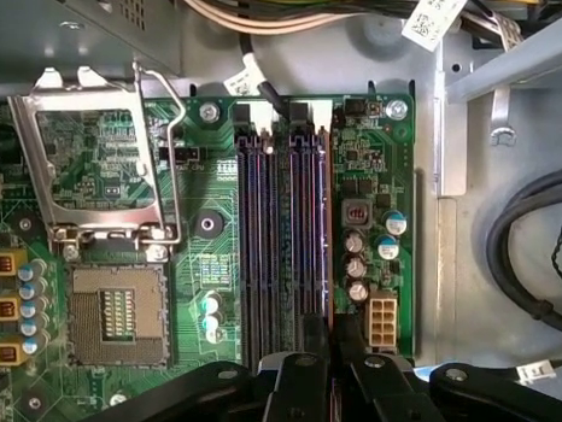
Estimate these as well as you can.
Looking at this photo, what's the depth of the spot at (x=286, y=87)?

About 19.0 cm.

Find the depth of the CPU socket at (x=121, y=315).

About 19.4 cm.

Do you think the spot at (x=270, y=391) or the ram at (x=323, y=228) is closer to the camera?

The spot at (x=270, y=391) is the nearer one.

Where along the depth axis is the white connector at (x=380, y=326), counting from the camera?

Maybe 17.7 cm.

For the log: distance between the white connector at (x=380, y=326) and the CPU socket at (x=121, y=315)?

Somewhere around 10.3 cm.

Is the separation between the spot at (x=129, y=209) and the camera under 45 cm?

yes

